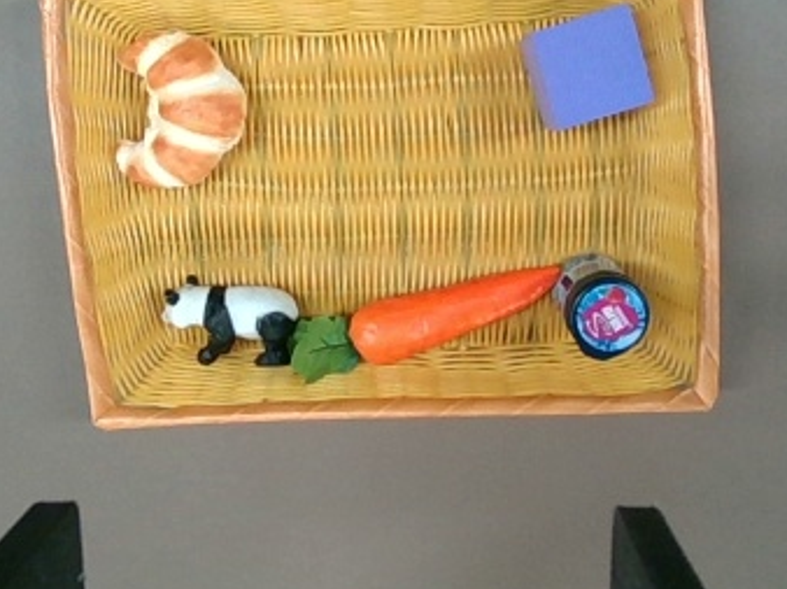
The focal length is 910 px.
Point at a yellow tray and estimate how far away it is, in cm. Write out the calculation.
Location: (399, 399)
Opposite edges: (61, 206), (716, 173)
Span in the image = sqrt((716 - 61)^2 + (206 - 173)^2) = 656 px
Real span ≈ 40.1 cm
Depth = focal length * real span / span in the image = 910 * 40.1 / 656 = 55.6 cm
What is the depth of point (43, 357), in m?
0.631
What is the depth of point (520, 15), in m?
0.585
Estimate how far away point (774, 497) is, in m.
0.627
